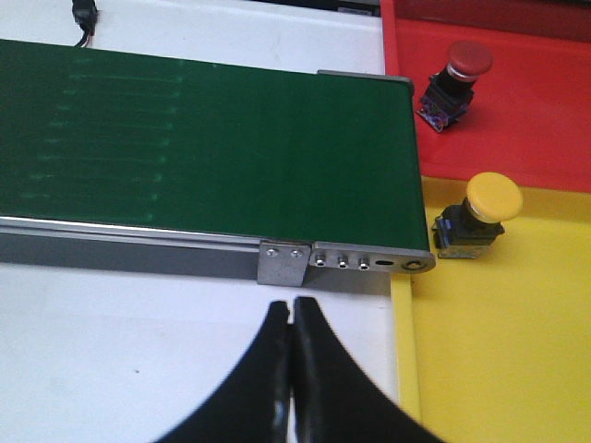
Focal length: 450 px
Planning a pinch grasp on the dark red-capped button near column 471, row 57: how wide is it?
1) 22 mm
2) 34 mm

2

